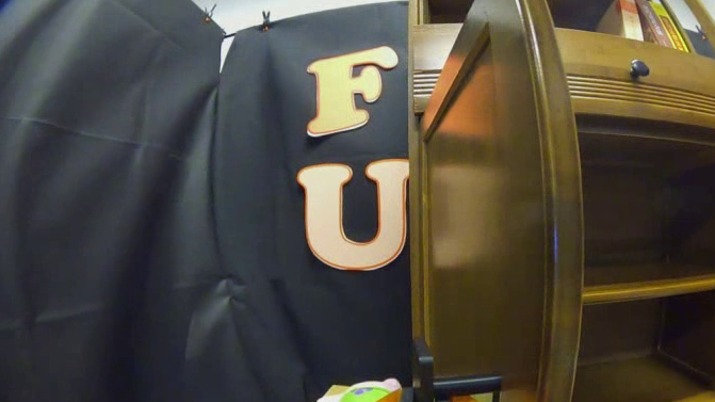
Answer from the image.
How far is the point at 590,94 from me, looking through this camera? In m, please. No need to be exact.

~0.32 m.

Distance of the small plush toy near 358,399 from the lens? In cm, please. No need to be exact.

~56 cm.

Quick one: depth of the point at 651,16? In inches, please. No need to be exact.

~17 in.

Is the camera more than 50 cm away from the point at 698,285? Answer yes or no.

No.

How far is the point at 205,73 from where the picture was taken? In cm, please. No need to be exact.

~99 cm.

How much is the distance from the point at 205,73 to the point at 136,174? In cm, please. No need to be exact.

~49 cm.

